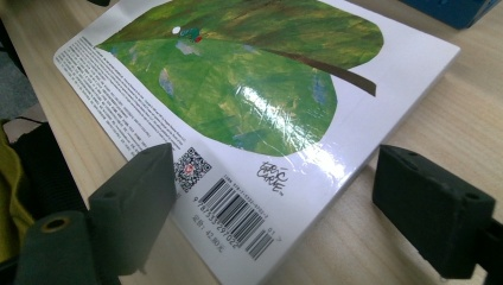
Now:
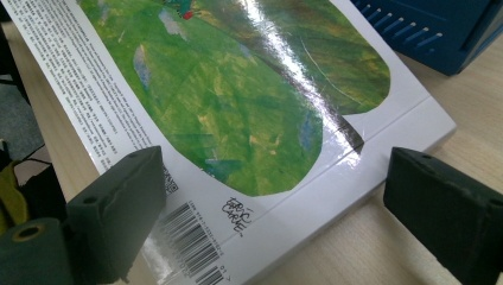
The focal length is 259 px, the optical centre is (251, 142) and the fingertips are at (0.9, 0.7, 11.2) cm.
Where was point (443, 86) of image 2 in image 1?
[451, 40]
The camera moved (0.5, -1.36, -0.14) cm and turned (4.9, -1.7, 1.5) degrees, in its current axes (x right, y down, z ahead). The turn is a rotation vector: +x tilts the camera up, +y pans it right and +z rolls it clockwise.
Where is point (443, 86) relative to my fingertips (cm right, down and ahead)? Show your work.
In image 1: (451, 40)
Lens distortion: small
Corrected for the turn = (451, 40) rotated by (-4.9, 1.7, -1.5) degrees = (455, 58)
Parallax in y = 58 - 86 = -28 px
Pixels from centre = 58 - 142 = -84 px
Depth = (focal length * move down - pixels from centre * move ahead) / parallax = (259 * (-1.36) - (-84) * (-0.14)) / (-28) = (-352.24 - 11.76) / (-28) = -364 / (-28) = 13.0 cm
Right of the camera: about 9.8 cm
Down from the camera: about -2.8 cm
Offset = (right, down, depth) - fingertips = (9.8, -2.8, 13.0) - (0.9, 0.7, 11.2) = (8.9, -3.5, 1.8) cm
Between the fingers? no
